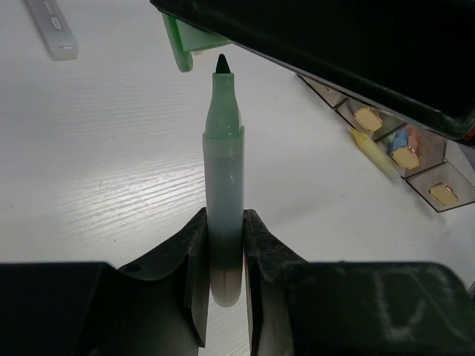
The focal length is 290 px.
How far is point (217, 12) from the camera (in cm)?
6.4
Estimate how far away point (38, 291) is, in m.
0.03
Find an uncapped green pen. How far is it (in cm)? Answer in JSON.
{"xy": [223, 215], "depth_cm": 10.4}
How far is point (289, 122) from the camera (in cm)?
37.5
